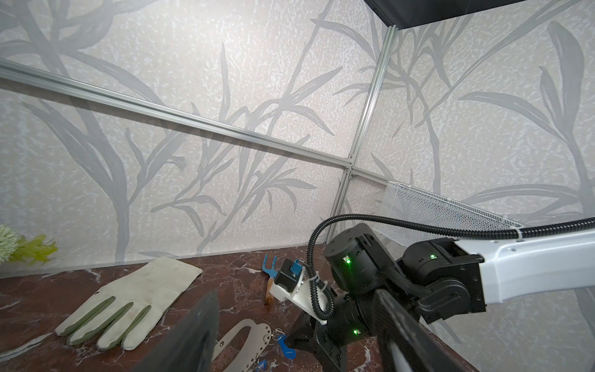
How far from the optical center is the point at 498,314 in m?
0.586

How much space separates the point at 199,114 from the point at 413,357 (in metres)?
0.655

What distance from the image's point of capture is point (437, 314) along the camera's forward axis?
236mm

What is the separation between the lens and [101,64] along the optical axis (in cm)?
45.0

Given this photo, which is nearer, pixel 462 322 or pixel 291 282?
pixel 291 282

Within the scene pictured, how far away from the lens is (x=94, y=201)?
1.670ft

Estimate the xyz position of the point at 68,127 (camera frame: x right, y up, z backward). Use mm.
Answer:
(-488, 116, -447)

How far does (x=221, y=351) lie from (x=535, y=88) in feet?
3.254

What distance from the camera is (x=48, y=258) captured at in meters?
0.487

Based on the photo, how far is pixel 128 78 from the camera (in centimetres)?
48.1

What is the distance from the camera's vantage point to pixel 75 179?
1.566 ft

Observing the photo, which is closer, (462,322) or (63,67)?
(63,67)

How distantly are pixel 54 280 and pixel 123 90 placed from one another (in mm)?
418

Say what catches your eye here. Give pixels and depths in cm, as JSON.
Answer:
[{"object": "plate", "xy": [257, 345], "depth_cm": 44.4}]

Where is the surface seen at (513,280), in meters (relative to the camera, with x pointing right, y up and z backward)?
(0.243, -0.100, -0.233)

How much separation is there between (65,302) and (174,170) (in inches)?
13.15

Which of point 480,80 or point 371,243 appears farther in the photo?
point 480,80

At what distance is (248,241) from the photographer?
808 mm
